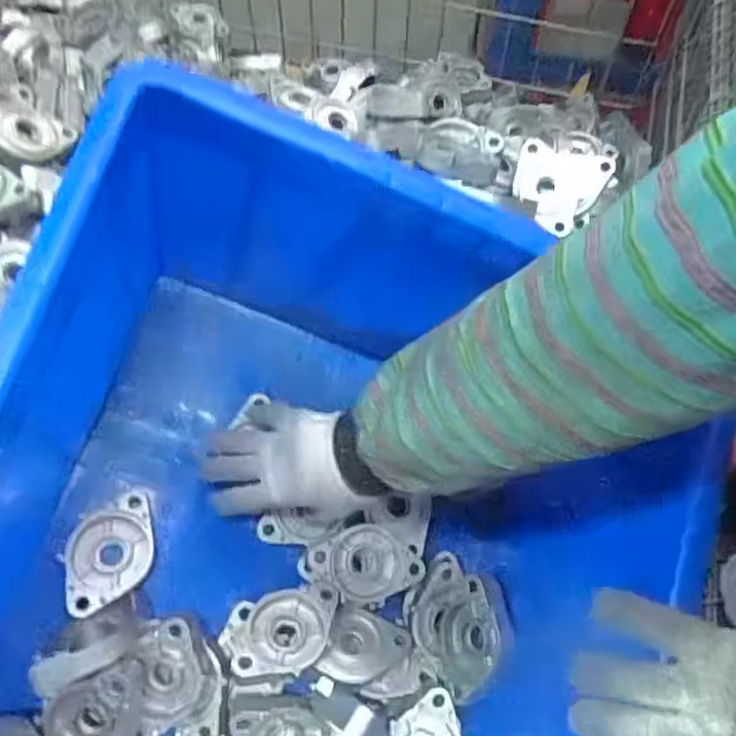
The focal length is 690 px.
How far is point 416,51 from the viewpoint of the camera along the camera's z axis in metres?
1.080

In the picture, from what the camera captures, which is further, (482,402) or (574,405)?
(482,402)

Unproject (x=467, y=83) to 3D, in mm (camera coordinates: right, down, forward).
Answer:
(138, -394, 956)

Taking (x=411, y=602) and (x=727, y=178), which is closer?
(x=727, y=178)

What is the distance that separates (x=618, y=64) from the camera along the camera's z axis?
3.252 ft

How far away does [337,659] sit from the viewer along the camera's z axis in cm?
54.3

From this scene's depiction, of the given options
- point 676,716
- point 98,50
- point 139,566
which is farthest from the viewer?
point 98,50

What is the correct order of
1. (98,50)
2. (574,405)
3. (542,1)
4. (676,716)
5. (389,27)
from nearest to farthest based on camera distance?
(574,405), (676,716), (98,50), (542,1), (389,27)

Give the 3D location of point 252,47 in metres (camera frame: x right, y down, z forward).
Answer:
(-0.188, -0.521, 1.121)

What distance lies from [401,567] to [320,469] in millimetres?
134

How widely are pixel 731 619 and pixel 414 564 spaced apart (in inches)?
10.66

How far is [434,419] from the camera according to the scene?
1.254 feet

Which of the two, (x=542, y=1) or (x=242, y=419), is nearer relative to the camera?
(x=242, y=419)

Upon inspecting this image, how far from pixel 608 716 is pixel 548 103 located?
883mm

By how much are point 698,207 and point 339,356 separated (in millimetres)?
438

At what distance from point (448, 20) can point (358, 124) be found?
0.399 metres

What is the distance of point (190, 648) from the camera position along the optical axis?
51.4 cm

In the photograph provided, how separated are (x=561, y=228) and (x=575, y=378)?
41.4cm

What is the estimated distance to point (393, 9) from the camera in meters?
1.174

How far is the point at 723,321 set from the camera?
0.821 feet

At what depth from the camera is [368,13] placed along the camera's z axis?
1167mm

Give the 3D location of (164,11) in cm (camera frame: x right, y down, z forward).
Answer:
(-31.4, -55.1, 106.7)

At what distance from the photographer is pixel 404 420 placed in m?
0.404
